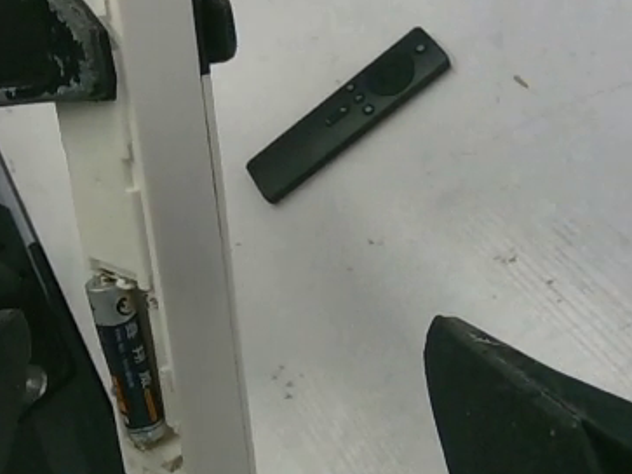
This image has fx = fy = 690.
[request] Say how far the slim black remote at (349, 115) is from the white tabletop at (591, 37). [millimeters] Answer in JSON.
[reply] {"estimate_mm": 150}
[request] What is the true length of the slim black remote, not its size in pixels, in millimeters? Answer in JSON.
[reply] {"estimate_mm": 150}
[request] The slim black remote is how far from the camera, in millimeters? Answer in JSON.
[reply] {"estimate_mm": 455}
